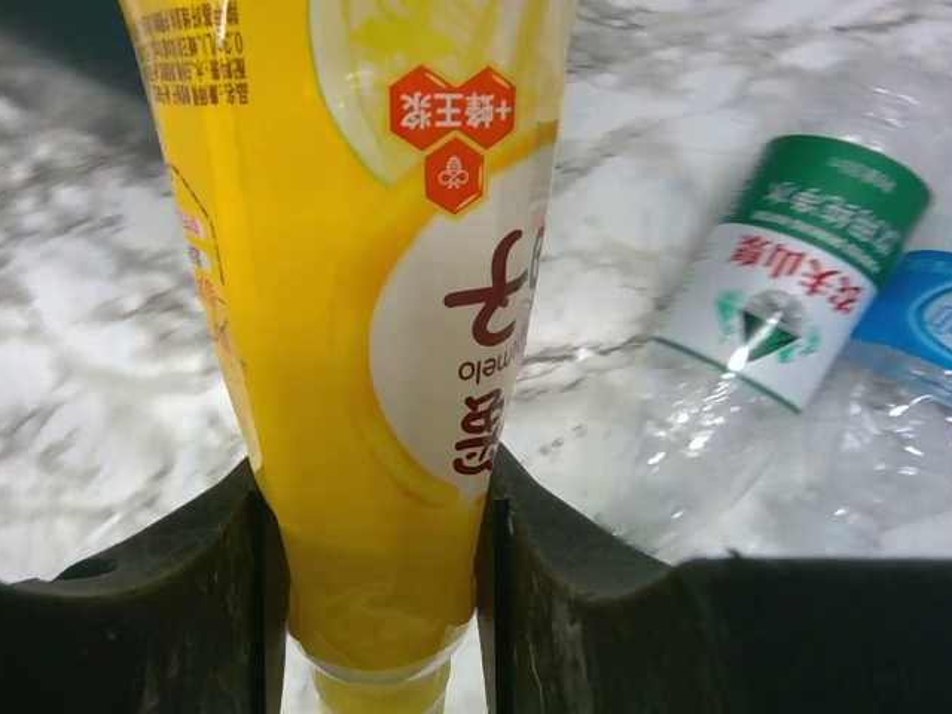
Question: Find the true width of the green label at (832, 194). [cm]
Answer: 3.8 centimetres

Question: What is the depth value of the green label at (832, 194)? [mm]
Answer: 226 millimetres

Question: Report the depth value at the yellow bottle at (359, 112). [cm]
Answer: 6.4 centimetres

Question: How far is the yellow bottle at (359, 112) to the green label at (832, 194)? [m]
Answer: 0.225 metres

